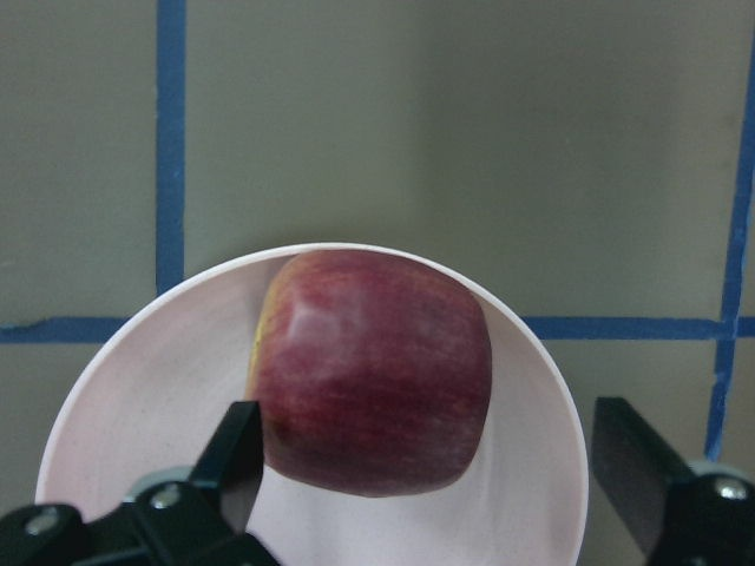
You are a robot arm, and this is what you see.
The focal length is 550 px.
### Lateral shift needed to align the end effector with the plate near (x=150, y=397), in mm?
Close to 95 millimeters left.

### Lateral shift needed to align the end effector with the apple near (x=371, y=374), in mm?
Close to 16 millimeters left.

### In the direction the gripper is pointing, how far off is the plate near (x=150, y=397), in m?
0.031 meters or so.

